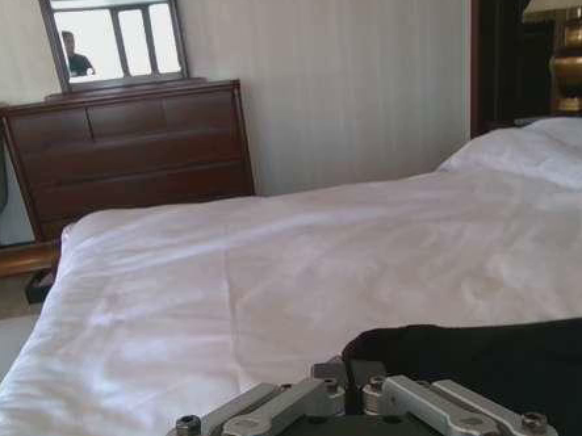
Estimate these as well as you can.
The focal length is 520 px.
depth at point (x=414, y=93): 338 centimeters
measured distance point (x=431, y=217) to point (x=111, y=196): 207 centimeters
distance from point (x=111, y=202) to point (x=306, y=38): 149 centimeters
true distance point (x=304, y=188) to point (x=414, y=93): 94 centimeters
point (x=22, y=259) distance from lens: 126 centimeters
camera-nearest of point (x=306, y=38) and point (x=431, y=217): point (x=431, y=217)
